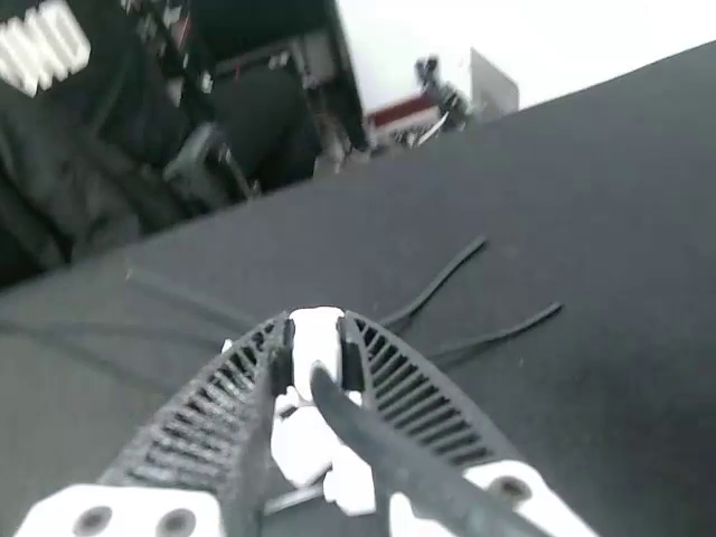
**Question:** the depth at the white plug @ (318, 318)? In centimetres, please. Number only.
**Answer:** 12.9

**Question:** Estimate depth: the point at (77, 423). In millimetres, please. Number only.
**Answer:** 339

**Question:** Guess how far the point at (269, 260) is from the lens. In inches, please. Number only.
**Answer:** 15.6

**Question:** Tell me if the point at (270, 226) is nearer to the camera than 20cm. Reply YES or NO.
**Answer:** NO

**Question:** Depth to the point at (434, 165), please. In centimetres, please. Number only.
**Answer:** 42.0

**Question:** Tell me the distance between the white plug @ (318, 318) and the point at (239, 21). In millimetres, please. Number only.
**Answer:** 1416

